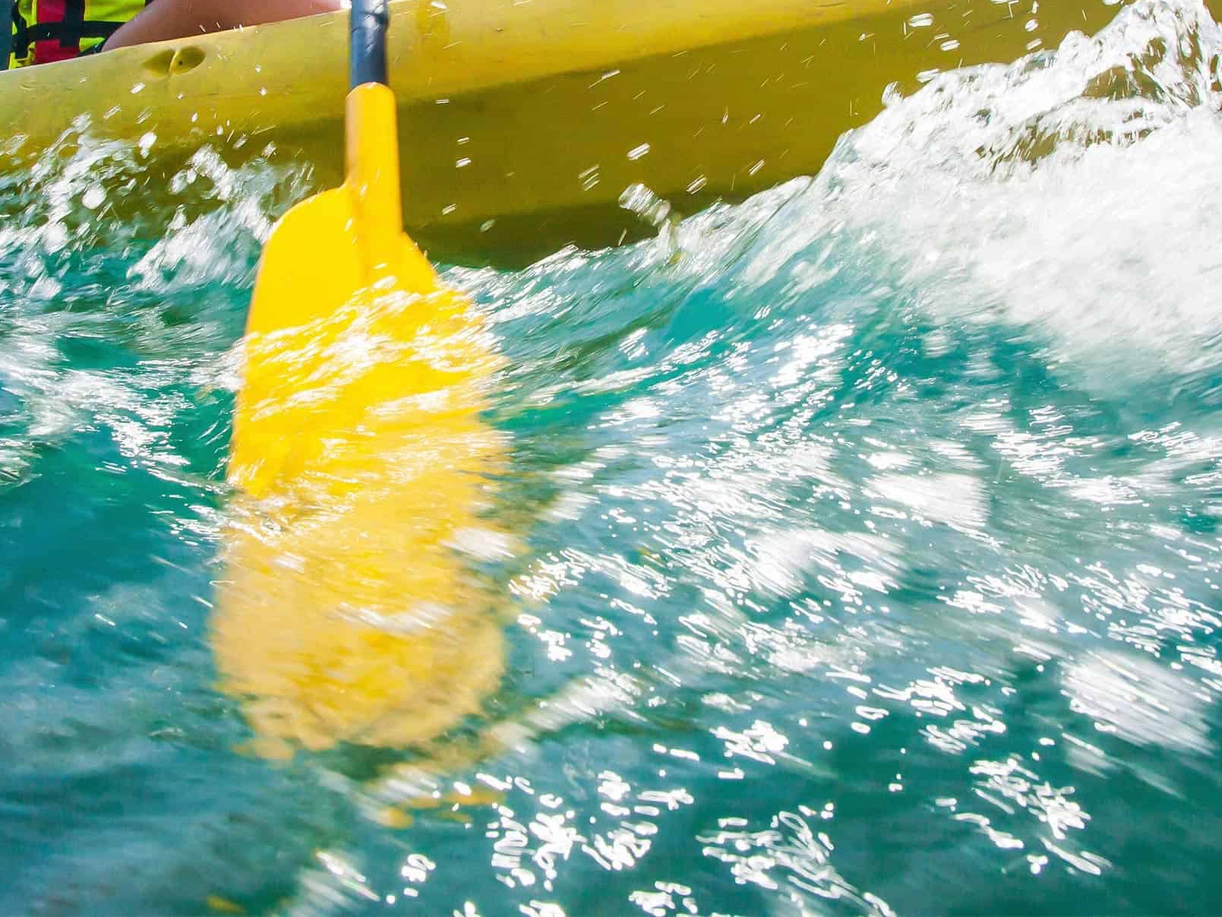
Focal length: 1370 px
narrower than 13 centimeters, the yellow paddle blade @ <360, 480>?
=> no
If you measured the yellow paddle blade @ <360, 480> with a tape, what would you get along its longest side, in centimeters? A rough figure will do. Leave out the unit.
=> 47
